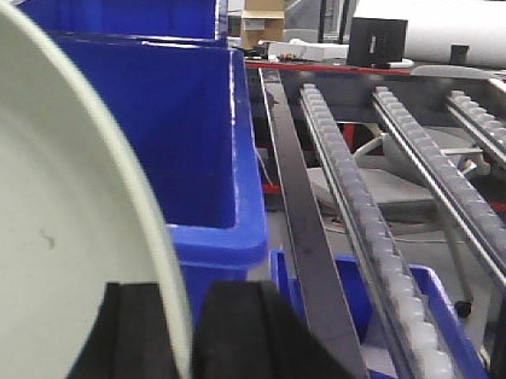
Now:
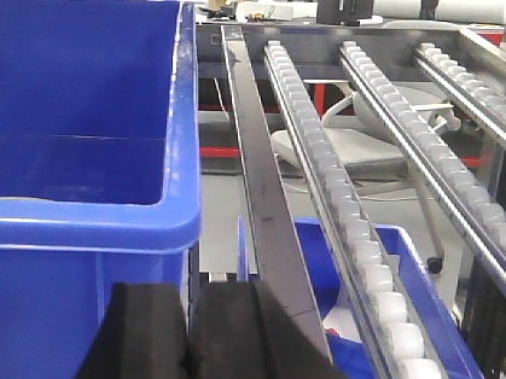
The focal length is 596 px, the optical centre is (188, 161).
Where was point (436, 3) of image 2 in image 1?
[466, 48]
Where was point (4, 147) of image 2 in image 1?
hidden
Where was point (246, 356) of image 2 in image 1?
on the gripper
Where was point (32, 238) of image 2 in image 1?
hidden
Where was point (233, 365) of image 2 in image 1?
on the gripper
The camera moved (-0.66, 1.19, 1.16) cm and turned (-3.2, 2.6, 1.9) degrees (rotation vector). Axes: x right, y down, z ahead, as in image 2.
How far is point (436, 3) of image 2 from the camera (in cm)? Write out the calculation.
Match in image 1: (466, 48)
Lens distortion: small
Corrected for the turn = (466, 48) rotated by (3.2, -2.6, -1.9) degrees = (433, 7)
Parallax in y = 7 - 3 = 4 px, too small to triangulate
Depth: about 254.5 cm
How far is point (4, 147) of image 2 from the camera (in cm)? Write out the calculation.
Match in image 1: hidden, so can't triangulate
Depth: about 70.2 cm
